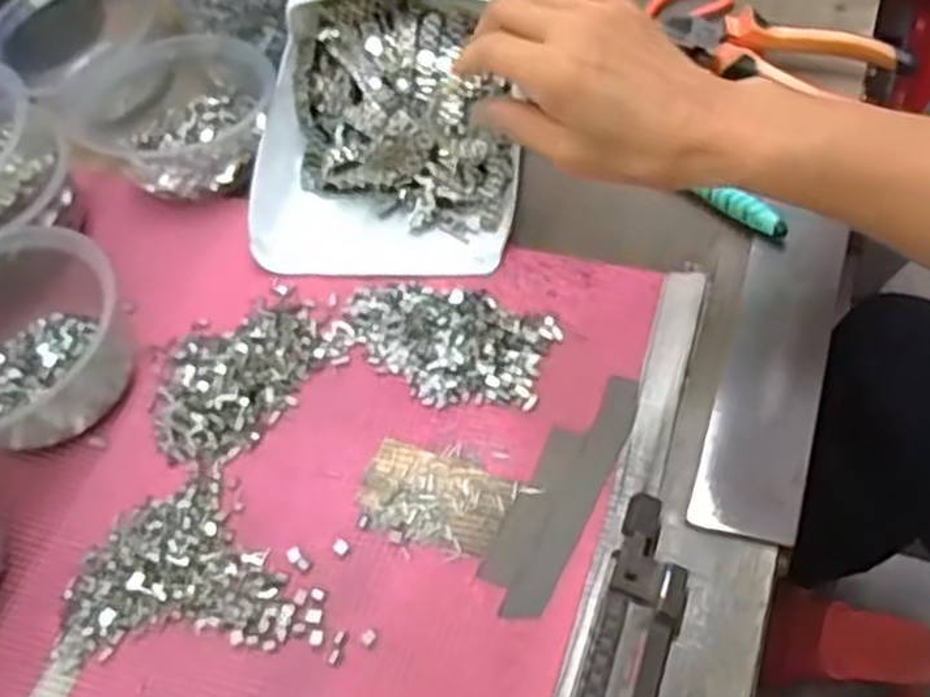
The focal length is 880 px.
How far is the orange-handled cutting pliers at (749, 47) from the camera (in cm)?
54.3
